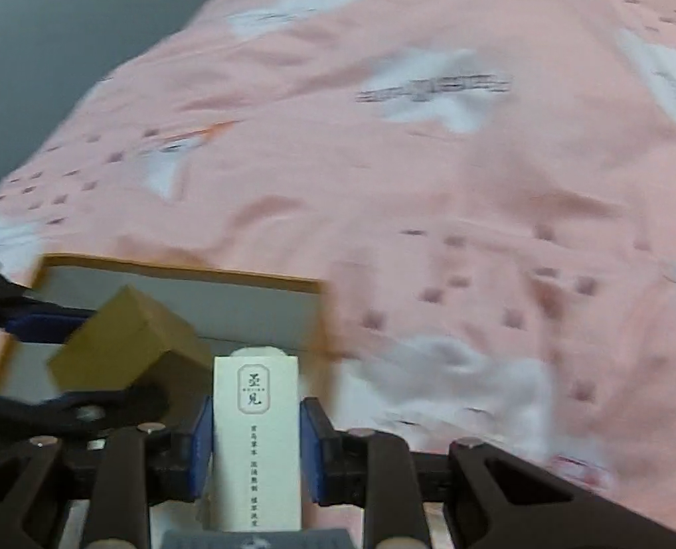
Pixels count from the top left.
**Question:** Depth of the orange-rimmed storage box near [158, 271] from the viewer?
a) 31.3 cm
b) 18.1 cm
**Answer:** a

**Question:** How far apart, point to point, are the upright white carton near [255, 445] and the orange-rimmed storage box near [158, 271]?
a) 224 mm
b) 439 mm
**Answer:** a

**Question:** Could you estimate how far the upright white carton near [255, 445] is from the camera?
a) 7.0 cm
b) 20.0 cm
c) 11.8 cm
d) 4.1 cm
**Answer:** c

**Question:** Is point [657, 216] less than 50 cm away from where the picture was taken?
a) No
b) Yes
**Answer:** b

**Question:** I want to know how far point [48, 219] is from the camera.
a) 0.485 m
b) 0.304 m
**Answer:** a

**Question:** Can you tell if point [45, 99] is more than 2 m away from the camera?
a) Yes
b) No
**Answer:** b

